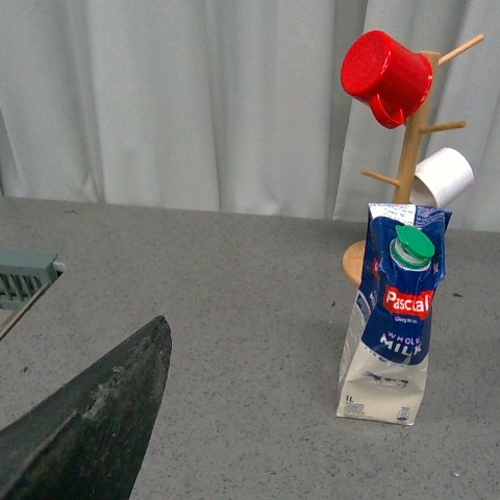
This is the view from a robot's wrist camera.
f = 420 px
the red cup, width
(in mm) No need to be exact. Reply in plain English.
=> A grasp on the red cup requires a jaw opening of about 92mm.
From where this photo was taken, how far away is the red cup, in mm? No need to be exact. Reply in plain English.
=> The camera sees the red cup at a depth of 400mm.
